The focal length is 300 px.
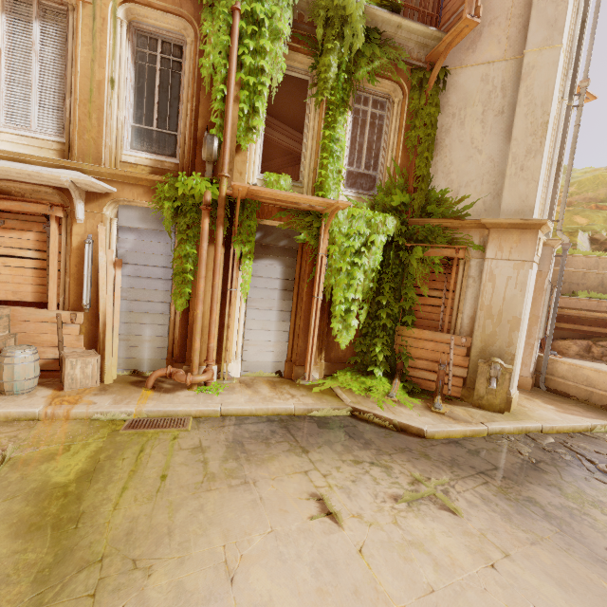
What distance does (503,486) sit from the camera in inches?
185

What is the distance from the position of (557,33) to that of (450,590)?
10.5 meters

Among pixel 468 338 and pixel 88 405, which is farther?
pixel 468 338

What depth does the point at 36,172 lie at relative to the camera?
5.57 meters

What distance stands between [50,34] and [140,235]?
4.38 m

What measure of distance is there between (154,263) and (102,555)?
18.2 ft

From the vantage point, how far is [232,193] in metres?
6.52

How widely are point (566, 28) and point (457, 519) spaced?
10271mm

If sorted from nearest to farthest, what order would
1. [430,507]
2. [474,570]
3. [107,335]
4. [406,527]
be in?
[474,570]
[406,527]
[430,507]
[107,335]

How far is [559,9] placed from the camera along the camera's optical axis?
675 centimetres

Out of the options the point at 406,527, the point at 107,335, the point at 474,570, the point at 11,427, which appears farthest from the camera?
the point at 107,335

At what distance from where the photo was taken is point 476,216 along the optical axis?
25.2 feet

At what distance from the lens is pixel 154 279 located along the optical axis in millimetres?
7117

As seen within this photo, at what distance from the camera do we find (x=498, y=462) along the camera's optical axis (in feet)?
17.6

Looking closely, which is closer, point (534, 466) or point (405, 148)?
point (534, 466)

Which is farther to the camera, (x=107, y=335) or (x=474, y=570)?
(x=107, y=335)

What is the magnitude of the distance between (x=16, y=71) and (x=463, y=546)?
1118 cm

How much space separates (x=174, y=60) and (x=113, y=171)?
304 cm

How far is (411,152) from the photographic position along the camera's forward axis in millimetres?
8062

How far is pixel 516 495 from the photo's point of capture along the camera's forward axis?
4508mm

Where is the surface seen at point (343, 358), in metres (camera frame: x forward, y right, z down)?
(8.71, 1.16, 1.59)

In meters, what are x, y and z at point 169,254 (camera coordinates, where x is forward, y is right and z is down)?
(7.14, -3.16, -1.15)

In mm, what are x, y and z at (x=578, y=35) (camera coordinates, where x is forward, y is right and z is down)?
(8414, 7612, -7428)
